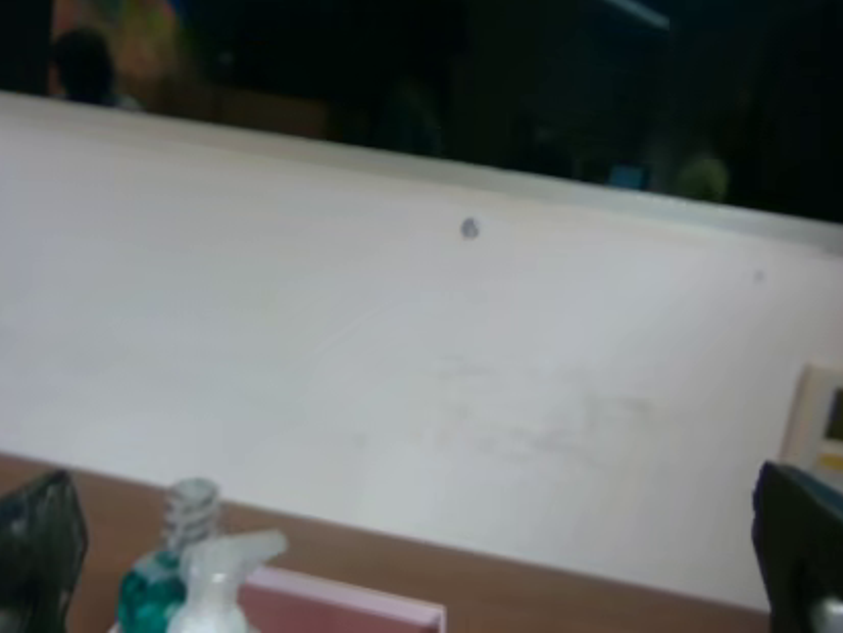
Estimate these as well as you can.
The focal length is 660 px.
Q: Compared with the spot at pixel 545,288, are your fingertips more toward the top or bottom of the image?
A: The fingertips are nearer the bottom of the image than the spot at pixel 545,288.
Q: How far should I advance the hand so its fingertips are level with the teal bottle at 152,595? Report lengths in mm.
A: Around 188 mm to go.
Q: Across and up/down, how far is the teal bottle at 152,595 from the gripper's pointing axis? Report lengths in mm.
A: The gripper should go 143 mm to the left and 254 mm down.
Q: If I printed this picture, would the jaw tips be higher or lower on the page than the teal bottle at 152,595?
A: The jaw tips are higher in the picture.
